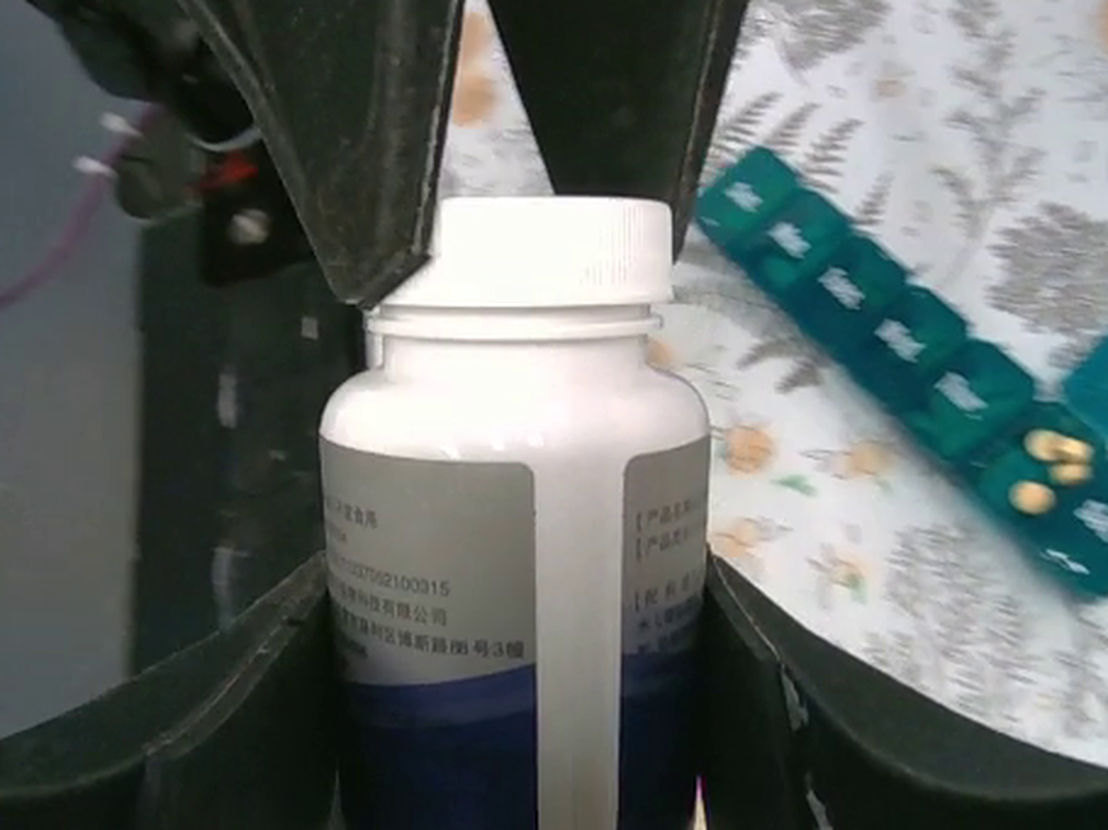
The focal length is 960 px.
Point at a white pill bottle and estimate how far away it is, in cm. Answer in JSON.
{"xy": [517, 470], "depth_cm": 10.2}
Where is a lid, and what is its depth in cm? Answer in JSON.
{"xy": [507, 251], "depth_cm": 10.1}
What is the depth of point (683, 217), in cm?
13.0
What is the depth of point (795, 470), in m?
0.348
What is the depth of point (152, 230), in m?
0.517
